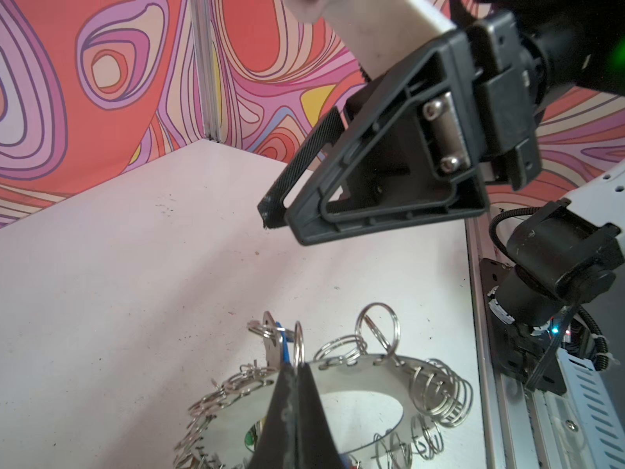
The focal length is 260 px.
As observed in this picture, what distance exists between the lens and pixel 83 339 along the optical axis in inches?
11.02

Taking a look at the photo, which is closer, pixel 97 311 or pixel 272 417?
pixel 272 417

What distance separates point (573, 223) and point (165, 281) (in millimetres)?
490

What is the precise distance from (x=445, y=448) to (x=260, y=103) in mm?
742

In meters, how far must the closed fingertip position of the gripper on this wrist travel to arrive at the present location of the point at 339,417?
0.211

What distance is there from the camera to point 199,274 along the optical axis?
0.371 meters

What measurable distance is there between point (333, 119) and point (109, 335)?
32.9 centimetres

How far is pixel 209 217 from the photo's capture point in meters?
0.476

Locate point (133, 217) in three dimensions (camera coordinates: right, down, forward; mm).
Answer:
(-323, -29, 447)

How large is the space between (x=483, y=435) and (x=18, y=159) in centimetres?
75.1

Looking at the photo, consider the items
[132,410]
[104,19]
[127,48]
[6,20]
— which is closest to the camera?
[132,410]

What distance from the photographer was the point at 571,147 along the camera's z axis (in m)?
0.528

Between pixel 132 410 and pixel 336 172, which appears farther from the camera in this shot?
pixel 132 410

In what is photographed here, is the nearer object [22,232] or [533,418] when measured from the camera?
[533,418]

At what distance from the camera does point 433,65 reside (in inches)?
3.90

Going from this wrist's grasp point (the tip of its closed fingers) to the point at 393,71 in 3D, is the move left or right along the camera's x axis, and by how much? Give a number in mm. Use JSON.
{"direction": "right", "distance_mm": 39}

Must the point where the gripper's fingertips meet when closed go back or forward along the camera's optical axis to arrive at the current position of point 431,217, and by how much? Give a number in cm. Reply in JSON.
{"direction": "forward", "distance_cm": 1.9}

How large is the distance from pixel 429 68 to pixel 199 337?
31.9 cm

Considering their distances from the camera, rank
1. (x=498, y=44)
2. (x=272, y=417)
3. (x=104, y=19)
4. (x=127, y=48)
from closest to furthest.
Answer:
1. (x=272, y=417)
2. (x=498, y=44)
3. (x=104, y=19)
4. (x=127, y=48)

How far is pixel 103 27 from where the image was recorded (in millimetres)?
470

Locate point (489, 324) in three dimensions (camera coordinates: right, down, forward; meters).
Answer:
(0.232, 0.111, 0.368)

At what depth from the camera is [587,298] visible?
0.975 feet

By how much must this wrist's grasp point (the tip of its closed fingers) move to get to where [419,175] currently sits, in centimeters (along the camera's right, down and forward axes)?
(5.4, -7.3, 2.3)

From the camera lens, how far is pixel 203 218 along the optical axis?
18.56 inches

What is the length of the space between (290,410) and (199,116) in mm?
844

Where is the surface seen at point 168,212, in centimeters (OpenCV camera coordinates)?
(-27.0, -3.8, 46.9)

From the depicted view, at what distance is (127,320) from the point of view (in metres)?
0.304
